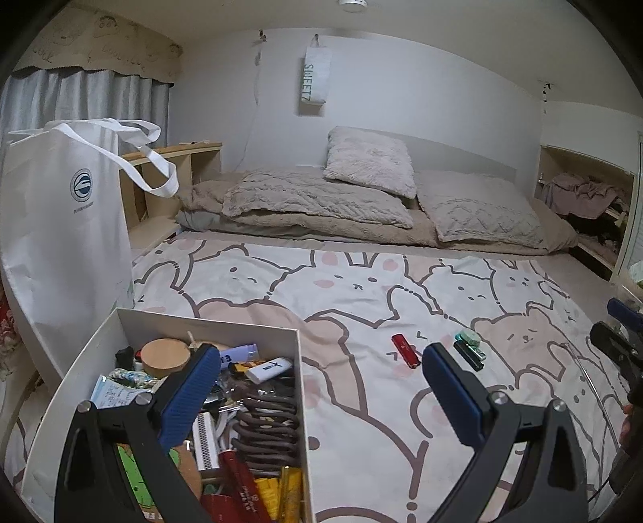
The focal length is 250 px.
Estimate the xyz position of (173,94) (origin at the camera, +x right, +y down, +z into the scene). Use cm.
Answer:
(-78.1, -96.8, 87.6)

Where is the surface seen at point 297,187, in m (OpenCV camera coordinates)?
(-0.076, -0.304, 0.812)

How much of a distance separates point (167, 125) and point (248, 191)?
2.619ft

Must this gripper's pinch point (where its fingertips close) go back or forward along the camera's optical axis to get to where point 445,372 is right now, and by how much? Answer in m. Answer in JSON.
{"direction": "back", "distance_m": 0.044}

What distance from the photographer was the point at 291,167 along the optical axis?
1.073 m

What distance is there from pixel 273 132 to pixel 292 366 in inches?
44.00

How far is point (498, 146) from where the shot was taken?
3.341ft

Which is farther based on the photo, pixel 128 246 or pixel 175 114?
pixel 175 114

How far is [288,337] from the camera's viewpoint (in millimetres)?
296

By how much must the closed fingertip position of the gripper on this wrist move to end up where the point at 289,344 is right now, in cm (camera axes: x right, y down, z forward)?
(-3.7, 5.0, 16.9)

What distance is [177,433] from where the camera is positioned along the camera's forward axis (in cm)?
6.3

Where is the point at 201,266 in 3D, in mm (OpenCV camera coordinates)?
(-306, -23, 591)

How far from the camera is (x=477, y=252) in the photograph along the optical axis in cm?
80.2

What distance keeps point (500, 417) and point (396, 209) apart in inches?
35.04

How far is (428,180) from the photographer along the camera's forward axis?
3.224ft

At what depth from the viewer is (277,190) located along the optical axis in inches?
31.00

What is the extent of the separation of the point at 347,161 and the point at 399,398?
33.22 inches

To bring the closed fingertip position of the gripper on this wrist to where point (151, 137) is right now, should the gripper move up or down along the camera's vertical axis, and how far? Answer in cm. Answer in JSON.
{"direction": "up", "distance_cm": 24.3}

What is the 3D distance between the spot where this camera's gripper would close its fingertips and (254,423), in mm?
130

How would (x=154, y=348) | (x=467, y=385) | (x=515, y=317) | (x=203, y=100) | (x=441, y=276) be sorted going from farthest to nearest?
(x=203, y=100) > (x=441, y=276) > (x=515, y=317) > (x=154, y=348) > (x=467, y=385)

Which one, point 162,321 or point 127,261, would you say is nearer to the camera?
point 162,321

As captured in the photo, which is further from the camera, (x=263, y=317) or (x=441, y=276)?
(x=441, y=276)

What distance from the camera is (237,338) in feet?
0.952

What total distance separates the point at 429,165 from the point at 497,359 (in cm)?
106.5

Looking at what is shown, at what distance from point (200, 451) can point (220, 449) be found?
20 millimetres

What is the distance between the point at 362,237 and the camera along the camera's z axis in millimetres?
822

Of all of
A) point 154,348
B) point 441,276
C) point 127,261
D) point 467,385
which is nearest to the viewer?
point 467,385
